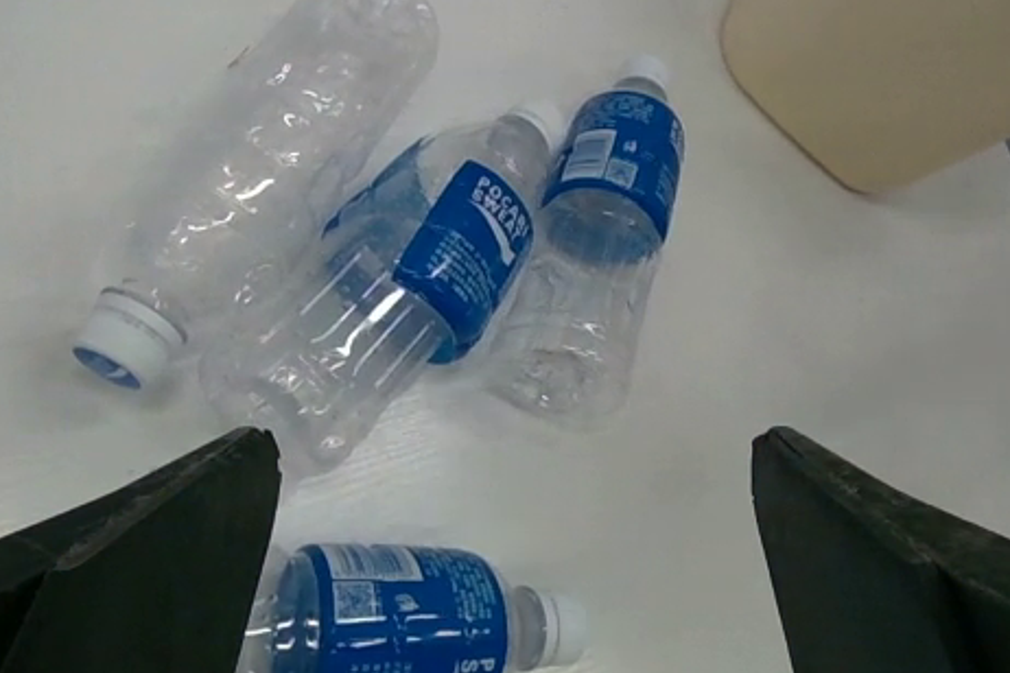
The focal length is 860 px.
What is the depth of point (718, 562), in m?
0.437
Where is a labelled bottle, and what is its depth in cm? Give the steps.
Pixel: (427, 248)
Opposite edges: (339, 215), (474, 342)
Size in the image = √((474 - 339)² + (342 - 215)²) = 185 px
Real size ≈ 7.4 cm
Depth = focal length · real size / size in the image = 860 · 7.4 / 185 = 34.4 cm
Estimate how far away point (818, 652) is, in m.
0.114
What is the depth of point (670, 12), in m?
0.554
